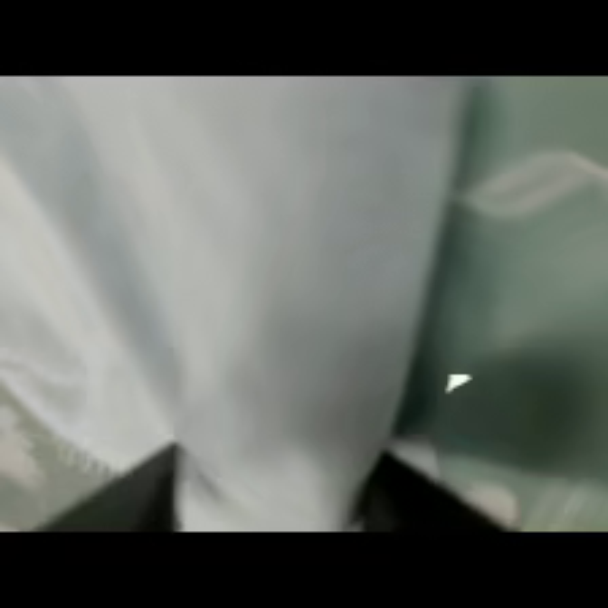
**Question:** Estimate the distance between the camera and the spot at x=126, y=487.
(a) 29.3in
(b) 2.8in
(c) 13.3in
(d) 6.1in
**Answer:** d

